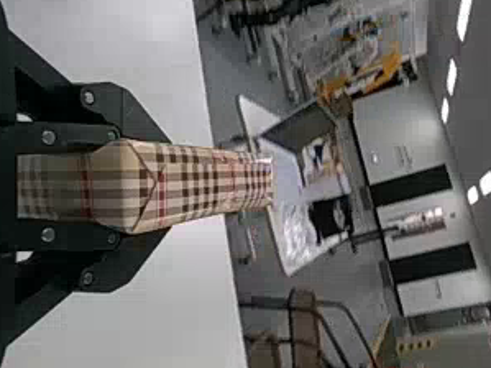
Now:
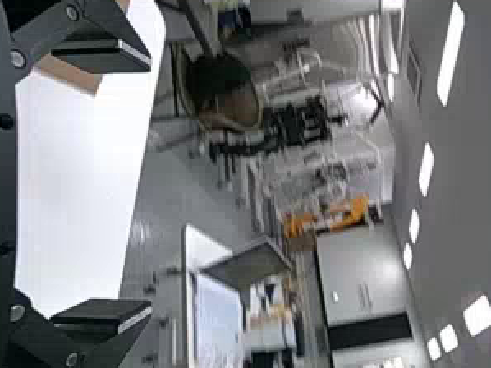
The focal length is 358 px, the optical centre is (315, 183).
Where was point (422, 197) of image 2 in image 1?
[460, 44]
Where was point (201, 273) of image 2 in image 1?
[261, 138]
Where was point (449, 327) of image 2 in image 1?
[488, 173]
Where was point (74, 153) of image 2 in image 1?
[145, 31]
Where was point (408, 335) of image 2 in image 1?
[447, 187]
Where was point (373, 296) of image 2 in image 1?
[411, 154]
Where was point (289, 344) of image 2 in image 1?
[345, 191]
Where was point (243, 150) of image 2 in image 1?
[267, 18]
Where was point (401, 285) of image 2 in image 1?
[439, 140]
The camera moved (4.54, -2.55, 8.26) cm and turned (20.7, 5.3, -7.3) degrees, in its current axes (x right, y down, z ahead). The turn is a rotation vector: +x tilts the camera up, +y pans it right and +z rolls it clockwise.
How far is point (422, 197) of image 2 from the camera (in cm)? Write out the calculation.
In image 1: (460, 44)
Lens distortion: small
Corrected for the turn = (460, 44) rotated by (-20.7, -5.3, 7.3) degrees = (422, 197)
Shift in x = 422 − 422 = 0 px, too small to triangulate
Estimated depth ≈ 667.7 cm
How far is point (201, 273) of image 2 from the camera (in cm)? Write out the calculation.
In image 1: (261, 138)
Lens distortion: small
Corrected for the turn = (261, 138) rotated by (-20.7, -5.3, 7.3) degrees = (223, 260)
Shift in x = 223 − 201 = 22 px
Pixels from centre = 223 − 315 = -92 px
Depth = (focal length × move right − pixels from centre × move ahead) / shift = (358 × 4.54 − (-92) × 8.26) / 22 = (1625.32 − (-759.92)) / 22 = 2385.24 / 22 = 108.4 cm
